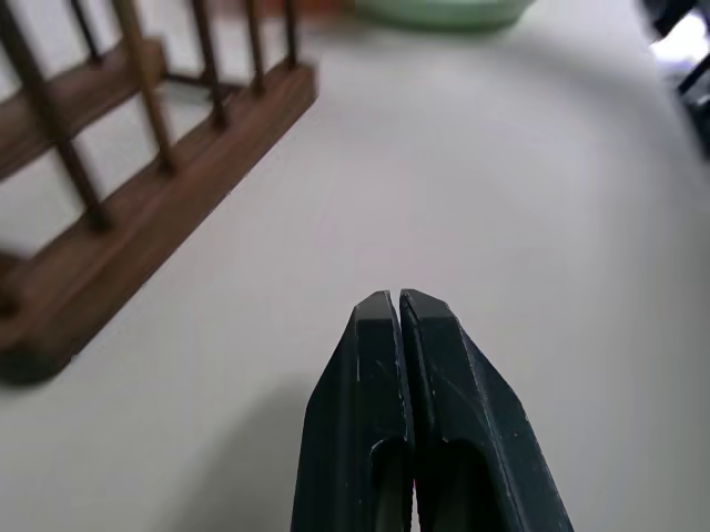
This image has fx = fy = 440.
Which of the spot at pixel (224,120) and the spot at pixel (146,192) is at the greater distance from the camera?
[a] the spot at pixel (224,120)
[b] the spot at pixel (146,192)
a

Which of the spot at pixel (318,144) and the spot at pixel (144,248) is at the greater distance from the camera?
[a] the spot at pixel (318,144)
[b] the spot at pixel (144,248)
a

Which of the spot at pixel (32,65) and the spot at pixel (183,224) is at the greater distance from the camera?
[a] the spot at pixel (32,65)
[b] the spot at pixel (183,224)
b

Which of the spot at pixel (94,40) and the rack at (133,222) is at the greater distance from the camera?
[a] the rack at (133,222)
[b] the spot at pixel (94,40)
b

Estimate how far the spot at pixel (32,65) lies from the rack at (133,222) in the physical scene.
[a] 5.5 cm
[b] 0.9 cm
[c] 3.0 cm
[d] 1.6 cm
a

